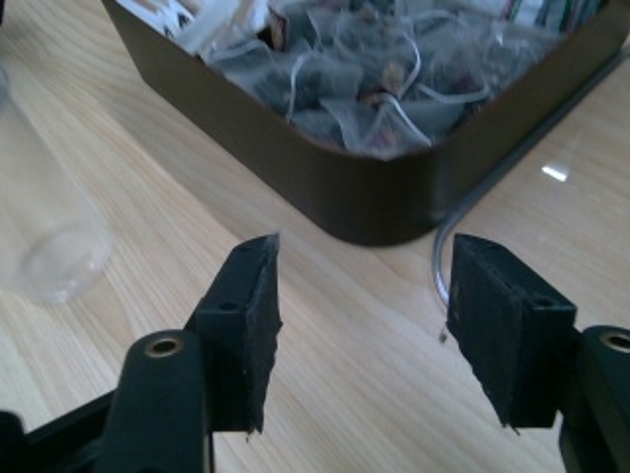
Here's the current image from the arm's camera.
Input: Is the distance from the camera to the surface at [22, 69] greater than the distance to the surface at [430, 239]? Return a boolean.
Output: true
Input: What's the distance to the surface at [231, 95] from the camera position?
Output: 190 millimetres
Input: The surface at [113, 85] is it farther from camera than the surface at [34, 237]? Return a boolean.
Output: true
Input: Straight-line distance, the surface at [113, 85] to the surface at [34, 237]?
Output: 167 millimetres
